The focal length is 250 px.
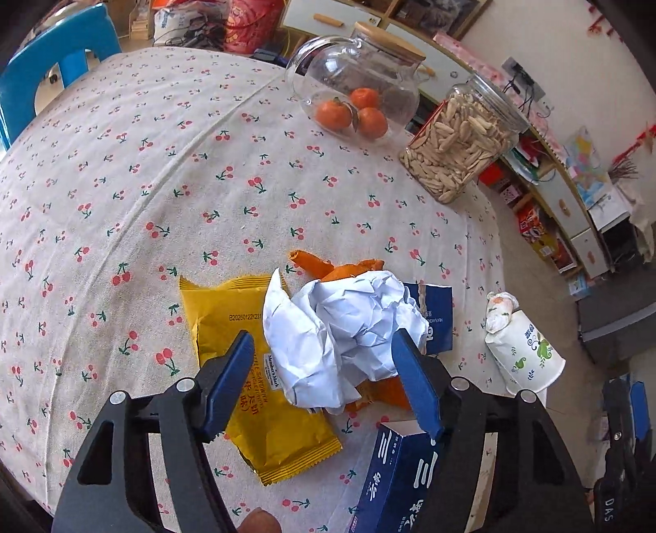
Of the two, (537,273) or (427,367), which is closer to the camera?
(427,367)

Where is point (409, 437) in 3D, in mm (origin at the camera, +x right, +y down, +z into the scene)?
(51, 99, 120)

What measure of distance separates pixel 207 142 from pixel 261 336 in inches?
7.10

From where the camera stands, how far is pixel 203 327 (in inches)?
4.54

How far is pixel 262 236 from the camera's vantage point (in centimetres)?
18.3

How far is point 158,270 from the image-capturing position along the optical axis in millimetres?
146

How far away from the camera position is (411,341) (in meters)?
0.098

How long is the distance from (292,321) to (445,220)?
0.769ft

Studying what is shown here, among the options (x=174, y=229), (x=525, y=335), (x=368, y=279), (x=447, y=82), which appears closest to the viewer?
(x=368, y=279)

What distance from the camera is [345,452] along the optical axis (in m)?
0.143

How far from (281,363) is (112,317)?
0.120 meters

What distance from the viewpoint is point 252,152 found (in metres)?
0.207

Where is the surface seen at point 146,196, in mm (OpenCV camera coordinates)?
(-138, -59, 156)

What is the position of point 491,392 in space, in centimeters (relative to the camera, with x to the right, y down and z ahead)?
(18.6, 13.4, 21.0)

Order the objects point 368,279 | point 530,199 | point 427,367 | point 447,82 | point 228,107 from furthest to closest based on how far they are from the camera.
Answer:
point 530,199
point 447,82
point 228,107
point 368,279
point 427,367

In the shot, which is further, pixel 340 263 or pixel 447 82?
pixel 447 82

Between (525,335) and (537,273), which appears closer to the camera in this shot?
(525,335)

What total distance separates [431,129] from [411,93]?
1.86 inches

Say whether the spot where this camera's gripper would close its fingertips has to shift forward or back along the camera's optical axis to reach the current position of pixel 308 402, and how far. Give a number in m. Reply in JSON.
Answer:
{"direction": "back", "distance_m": 0.022}

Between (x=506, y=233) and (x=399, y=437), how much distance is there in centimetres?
117.2

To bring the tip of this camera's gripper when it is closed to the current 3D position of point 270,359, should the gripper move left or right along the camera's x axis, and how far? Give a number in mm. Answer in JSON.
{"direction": "left", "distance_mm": 28}

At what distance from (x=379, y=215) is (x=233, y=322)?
0.165 metres

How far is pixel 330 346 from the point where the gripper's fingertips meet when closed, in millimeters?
28

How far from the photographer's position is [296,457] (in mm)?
121

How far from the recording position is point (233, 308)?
5.09 inches

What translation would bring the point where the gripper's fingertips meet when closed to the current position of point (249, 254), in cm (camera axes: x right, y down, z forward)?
(-5.2, -4.7, 4.4)

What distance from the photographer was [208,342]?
0.375ft
